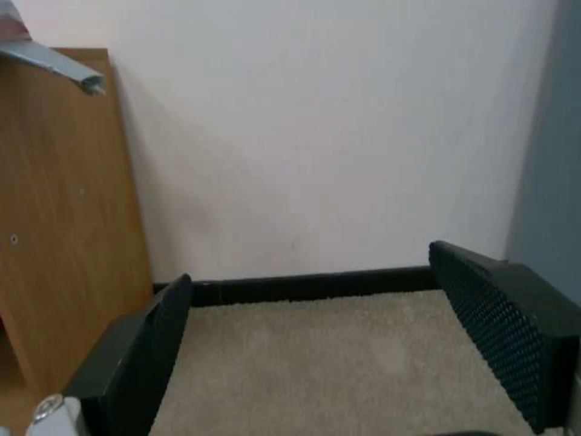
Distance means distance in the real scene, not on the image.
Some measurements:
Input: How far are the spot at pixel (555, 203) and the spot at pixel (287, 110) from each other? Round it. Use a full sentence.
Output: The 3D distance between the spot at pixel (555, 203) and the spot at pixel (287, 110) comes to 49 centimeters.
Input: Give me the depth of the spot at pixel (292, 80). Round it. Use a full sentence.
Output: In this image, the depth of the spot at pixel (292, 80) is roughly 54 centimeters.
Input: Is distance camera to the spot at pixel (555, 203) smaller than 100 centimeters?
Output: yes
